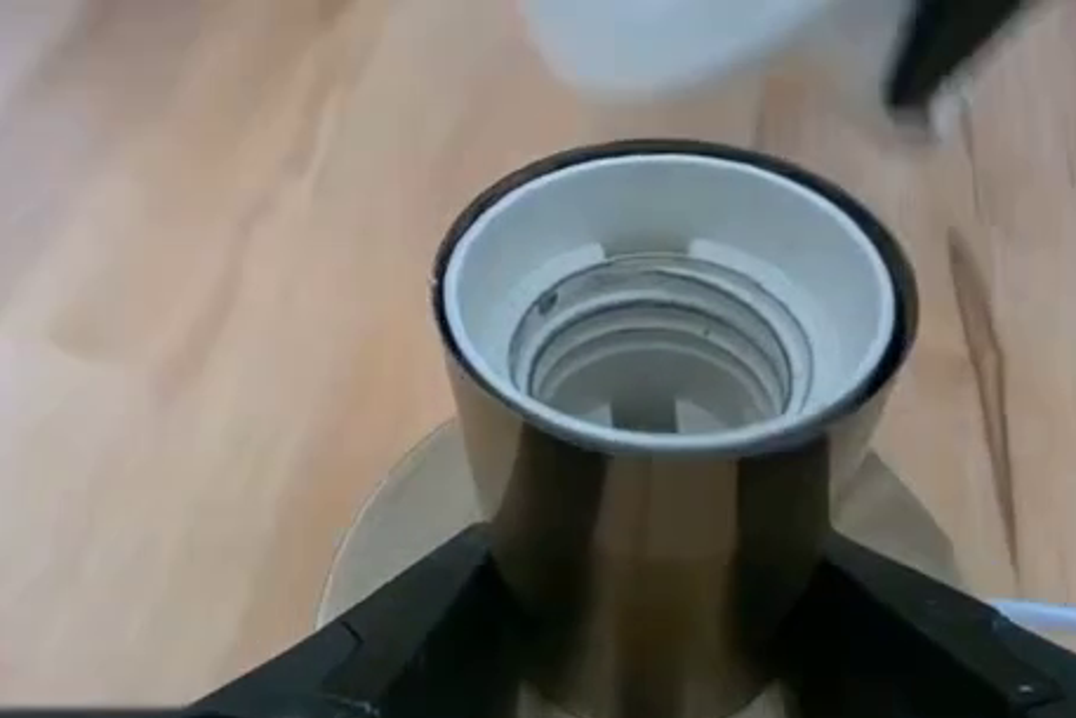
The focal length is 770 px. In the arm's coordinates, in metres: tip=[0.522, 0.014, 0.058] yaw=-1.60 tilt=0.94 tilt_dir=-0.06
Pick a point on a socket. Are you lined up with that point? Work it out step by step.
Socket: pixel (660, 448)
Going straight down, the gripper lands at: (620, 674)
Gap right in the image ≈ -0.007 m, ignoring height (the point only appears right of the landing spot because of the viewpoint)
Gap up in the image ≈ -0.013 m, ignoring height (the point only appears above the landing spot because of the viewpoint)
Image right, in the arm's axes = (cos(yaw), sin(yaw)) = (cos(-1.60), sin(-1.60)) = (-0.029, -1.000)
Image up, in the arm's axes = (-sin(yaw), cos(yaw)) = (1.000, -0.029)
Move = gap right × image right + gap up × image up = -0.007 × (-0.029, -1.000) + (-0.013) × (1.000, -0.029) = (-0.013, 0.007) m
New position = tip + move = (0.522, 0.014) + (-0.013, 0.007) = (0.509, 0.021) m
Distance to move = √((-0.013)² + 0.007²) = 0.015 m
Lined up (within 0.02 m)? 0.015 < 0.02, so yes
